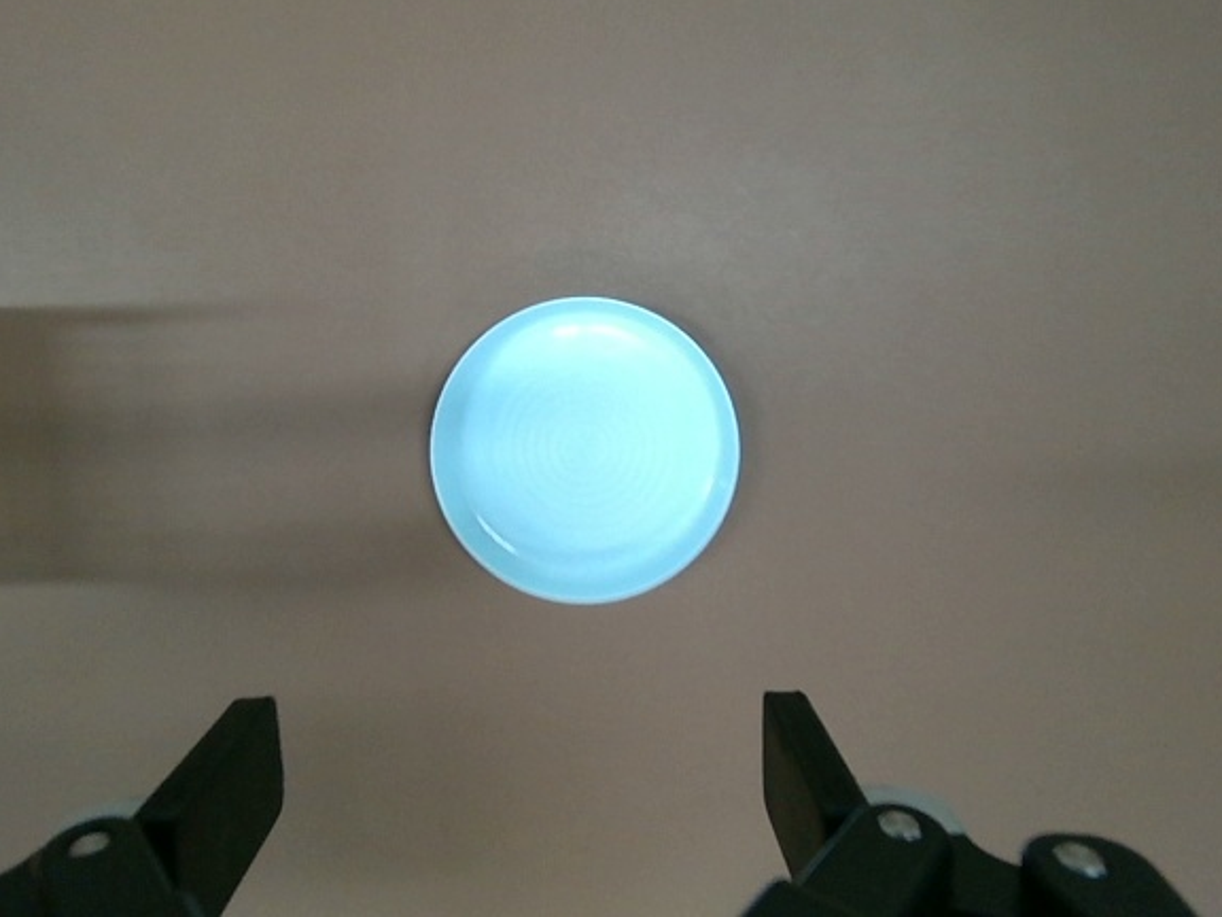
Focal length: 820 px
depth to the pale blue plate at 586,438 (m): 0.496
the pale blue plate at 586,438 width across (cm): 18.3
